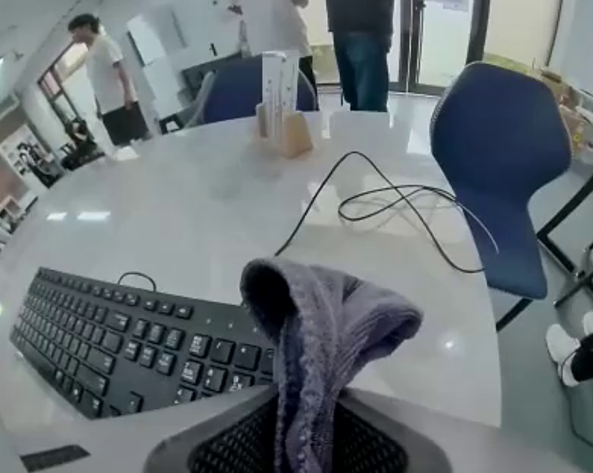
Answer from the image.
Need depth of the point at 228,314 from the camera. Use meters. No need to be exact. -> 0.16 meters.
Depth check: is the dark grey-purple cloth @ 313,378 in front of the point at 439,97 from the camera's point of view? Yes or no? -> Yes.
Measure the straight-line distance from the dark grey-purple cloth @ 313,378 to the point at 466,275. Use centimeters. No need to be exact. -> 18 centimeters.
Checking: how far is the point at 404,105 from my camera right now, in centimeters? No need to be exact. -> 245 centimeters.
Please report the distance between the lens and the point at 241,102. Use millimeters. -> 855 millimeters.
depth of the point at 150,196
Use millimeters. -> 343 millimeters.
